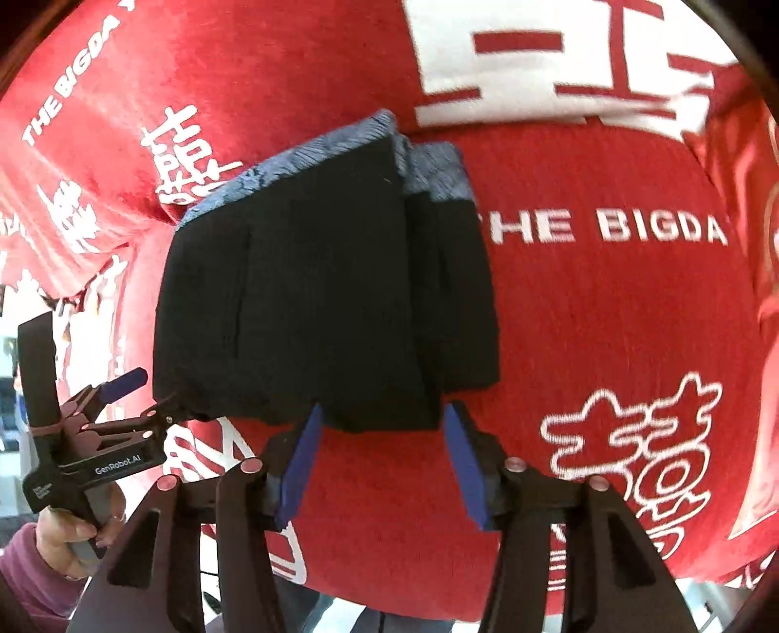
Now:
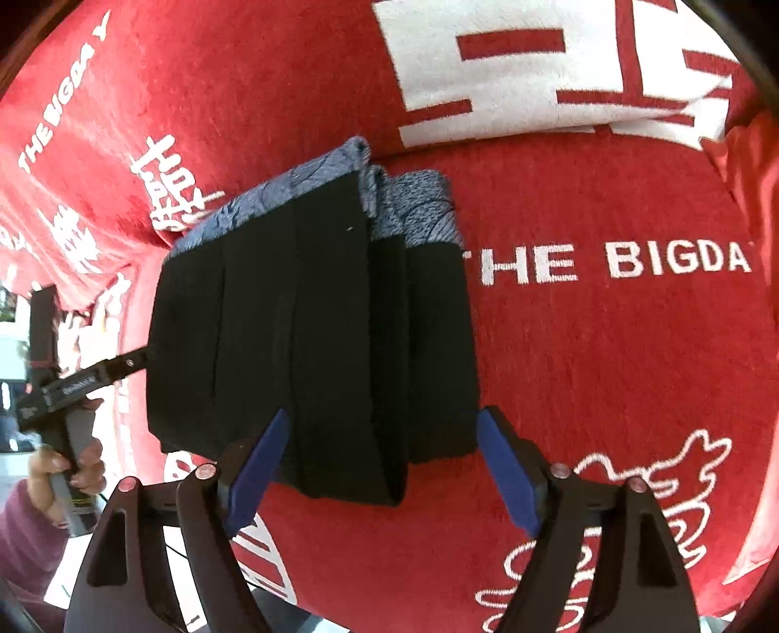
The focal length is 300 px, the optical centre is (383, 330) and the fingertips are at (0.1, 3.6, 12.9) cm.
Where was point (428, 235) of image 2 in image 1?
[451, 193]
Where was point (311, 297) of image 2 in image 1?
[348, 244]
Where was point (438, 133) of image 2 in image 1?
[450, 115]
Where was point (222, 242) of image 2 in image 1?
[247, 202]
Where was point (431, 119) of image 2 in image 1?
[445, 102]
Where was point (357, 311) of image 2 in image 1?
[396, 253]
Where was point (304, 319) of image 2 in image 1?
[341, 266]
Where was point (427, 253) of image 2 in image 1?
[452, 208]
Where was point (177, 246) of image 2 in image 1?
[194, 210]
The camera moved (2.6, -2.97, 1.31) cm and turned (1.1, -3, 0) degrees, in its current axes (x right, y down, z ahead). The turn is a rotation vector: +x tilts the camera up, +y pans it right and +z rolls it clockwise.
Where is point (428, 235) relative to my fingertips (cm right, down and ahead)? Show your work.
Same point in image 1: (451, 193)
Lens distortion: too large to triangulate
Estimated depth ≈ 15.2 cm
Right of the camera ≈ 2.4 cm
Down from the camera ≈ -5.0 cm
Offset = (right, down, depth) - fingertips = (2.4, -5.0, 15.2) - (0.1, 3.6, 12.9) = (2.3, -8.6, 2.3) cm
Between the fingers? no
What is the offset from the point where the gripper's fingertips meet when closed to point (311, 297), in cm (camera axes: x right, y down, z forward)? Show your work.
Same point in image 1: (348, 244)
Lens distortion: small
With the camera's turn undone = (348, 244) rotated by (-1.1, 3, 0) degrees = (364, 251)
Shift in x = 364 - 311 = 53 px
Pixels from centre = 364 - 383 = -19 px
Depth = (focal length * move right - pixels from centre * move ahead) / shift = (300 * 2.6 - (-19) * 1.31) / 53 = (780 - (-24.89)) / 53 = 804.89 / 53 = 15.2 cm
Right of the camera = (x - centre x) * depth / focal length = (311 - 383) * 15.2 / 300 = -3.6 cm
Down from the camera = (y - centre y) * depth / focal length = (297 - 330) * 15.2 / 300 = -1.7 cm
Offset = (right, down, depth) - fingertips = (-3.6, -1.7, 15.2) - (0.1, 3.6, 12.9) = (-3.7, -5.3, 2.3) cm
Between the fingers? no
